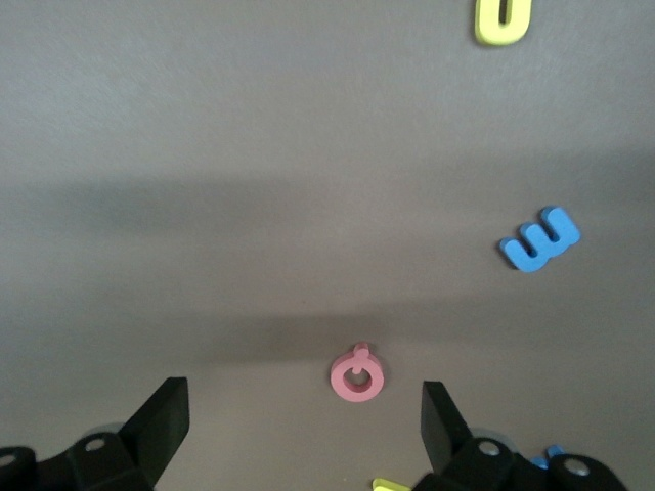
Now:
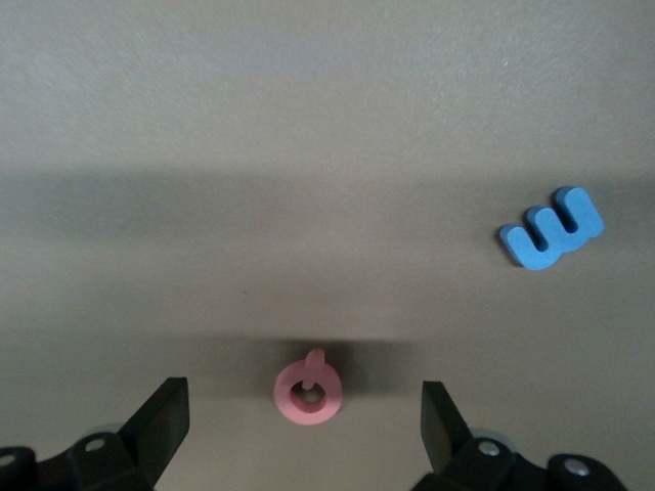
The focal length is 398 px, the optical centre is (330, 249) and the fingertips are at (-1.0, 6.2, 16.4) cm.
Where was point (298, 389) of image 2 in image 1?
[349, 374]
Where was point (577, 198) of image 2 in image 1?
[558, 216]
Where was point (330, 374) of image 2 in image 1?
[373, 362]
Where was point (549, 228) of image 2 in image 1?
[537, 239]
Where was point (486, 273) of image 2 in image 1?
[490, 275]
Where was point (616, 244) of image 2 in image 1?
[592, 247]
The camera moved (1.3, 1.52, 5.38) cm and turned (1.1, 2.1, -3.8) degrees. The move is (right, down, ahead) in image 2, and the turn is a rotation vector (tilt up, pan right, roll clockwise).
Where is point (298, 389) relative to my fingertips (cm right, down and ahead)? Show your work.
In image 1: (349, 374)
Lens distortion: small
Without the rotation = (349, 374) rotated by (-1.1, -2.1, 3.8) degrees = (326, 383)
Shift in x = 326 − 298 = 28 px
Pixels from centre = 326 − 330 = -4 px
Depth = (focal length × move right − pixels from centre × move ahead) ÷ shift = (398 × 1.3 − (-4) × 5.38) ÷ 28 = (517.4 − (-21.52)) ÷ 28 = 538.92 ÷ 28 = 19.2 cm
Right of the camera = (x − centre x) × depth ÷ focal length = (298 − 330) × 19.2 ÷ 398 = -1.5 cm
Down from the camera = (y − centre y) × depth ÷ focal length = (389 − 249) × 19.2 ÷ 398 = 6.8 cm
From the fingertips = (right, down, depth) − fingertips = (-1.5, 6.8, 19.2) − (-1.0, 6.2, 16.4) = (-0.5, 0.6, 2.8) cm
Would closing now pinch that exact spot? no
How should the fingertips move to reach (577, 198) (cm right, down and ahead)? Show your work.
In image 1: (558, 216)
Lens distortion: small
Without the rotation = (558, 216) rotated by (-1.1, -2.1, 3.8) degrees = (540, 239)
Shift in y = 239 − 198 = 41 px
Pixels from centre = 239 − 249 = -10 px
Depth = (focal length × move down − pixels from centre × move ahead) ÷ shift = (398 × 1.52 − (-10) × 5.38) ÷ 41 = (604.96 − (-53.8)) ÷ 41 = 658.76 ÷ 41 = 16.1 cm
Right of the camera = (x − centre x) × depth ÷ focal length = (577 − 330) × 16.1 ÷ 398 = 10.0 cm
Down from the camera = (y − centre y) × depth ÷ focal length = (198 − 249) × 16.1 ÷ 398 = -2.1 cm
From the fingertips = (right, down, depth) − fingertips = (10.0, -2.1, 16.1) − (-1.0, 6.2, 16.4) = (11.0, -8.3, -0.3) cm
Would closing now pinch that exact spot? no
